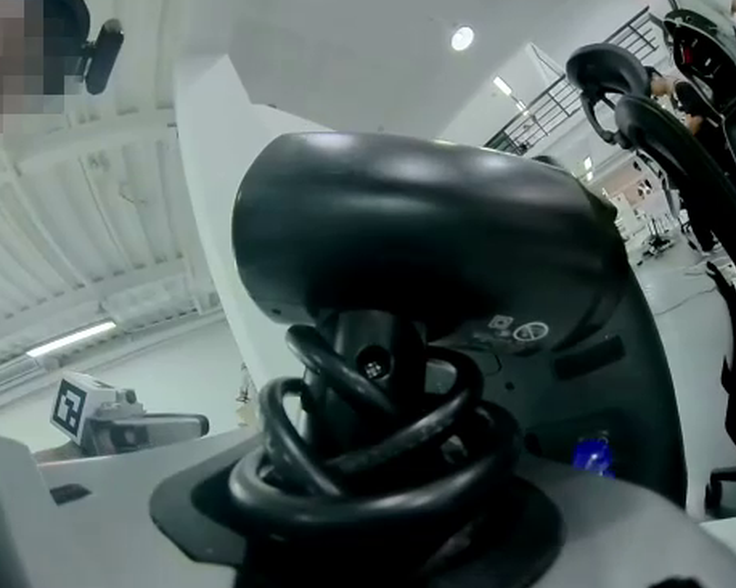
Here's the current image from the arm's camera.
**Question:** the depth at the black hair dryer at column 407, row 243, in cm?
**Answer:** It's 8.1 centimeters away.

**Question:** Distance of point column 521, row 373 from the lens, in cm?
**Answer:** It's about 38.7 centimeters away.

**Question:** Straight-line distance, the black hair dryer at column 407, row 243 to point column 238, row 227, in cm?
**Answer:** Looks like 6.2 centimeters.

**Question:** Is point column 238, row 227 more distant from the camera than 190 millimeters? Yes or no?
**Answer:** No

